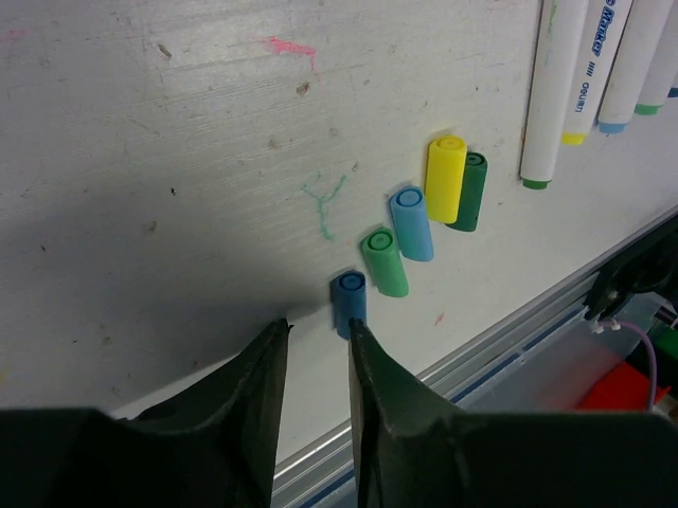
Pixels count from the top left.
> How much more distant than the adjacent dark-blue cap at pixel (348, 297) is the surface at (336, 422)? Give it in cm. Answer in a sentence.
It's 7.8 cm deeper.
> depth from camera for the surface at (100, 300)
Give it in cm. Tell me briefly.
Looks like 10.3 cm.
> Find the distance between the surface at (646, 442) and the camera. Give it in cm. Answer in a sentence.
The surface at (646, 442) sits about 3.3 cm away.
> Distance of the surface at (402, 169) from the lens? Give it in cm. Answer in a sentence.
It's roughly 13.9 cm from the lens.
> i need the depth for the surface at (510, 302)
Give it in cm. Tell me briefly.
27.7 cm, roughly.
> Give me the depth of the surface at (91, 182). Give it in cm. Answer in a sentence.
The camera is 8.6 cm from the surface at (91, 182).
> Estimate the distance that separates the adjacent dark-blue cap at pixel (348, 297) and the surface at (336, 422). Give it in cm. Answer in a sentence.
My estimate is 10.9 cm.
